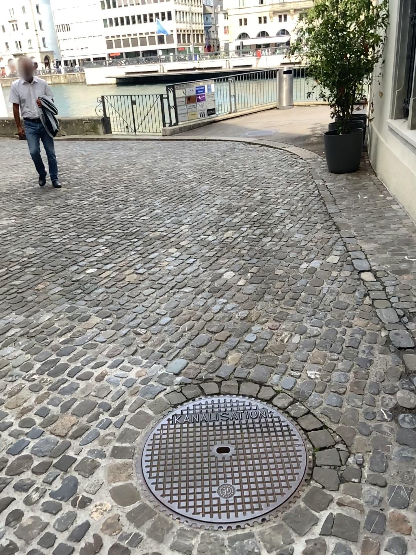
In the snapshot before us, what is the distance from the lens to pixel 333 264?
12.1ft

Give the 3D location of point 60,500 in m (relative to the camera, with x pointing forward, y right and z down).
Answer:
(1.75, -0.56, 0.87)

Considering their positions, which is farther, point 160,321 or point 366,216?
point 366,216

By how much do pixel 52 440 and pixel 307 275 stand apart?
220cm

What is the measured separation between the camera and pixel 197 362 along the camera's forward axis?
2.56 m

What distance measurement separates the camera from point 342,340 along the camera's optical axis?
2.67 meters

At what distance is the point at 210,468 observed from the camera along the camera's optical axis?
73.7 inches

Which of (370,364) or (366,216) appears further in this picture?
(366,216)

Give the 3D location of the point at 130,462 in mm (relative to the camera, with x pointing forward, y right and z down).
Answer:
(1918, -321, 793)

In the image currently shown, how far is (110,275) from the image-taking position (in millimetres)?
3725

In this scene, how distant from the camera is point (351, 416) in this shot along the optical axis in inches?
82.1

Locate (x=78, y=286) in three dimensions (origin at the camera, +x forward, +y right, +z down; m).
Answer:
(3.57, -1.00, 0.11)

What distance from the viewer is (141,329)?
9.53 ft

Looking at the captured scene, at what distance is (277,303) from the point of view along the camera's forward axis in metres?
3.13

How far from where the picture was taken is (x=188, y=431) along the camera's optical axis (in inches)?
81.4

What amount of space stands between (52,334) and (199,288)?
3.56 feet

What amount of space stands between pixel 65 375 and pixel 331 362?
145 centimetres

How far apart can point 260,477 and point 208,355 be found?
0.89m

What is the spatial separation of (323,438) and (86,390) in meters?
1.19

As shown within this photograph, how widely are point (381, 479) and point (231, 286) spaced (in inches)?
73.5

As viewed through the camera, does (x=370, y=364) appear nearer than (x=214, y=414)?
No

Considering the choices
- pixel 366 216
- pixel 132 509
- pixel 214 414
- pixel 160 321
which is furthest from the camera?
pixel 366 216

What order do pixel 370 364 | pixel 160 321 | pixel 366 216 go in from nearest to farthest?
pixel 370 364, pixel 160 321, pixel 366 216
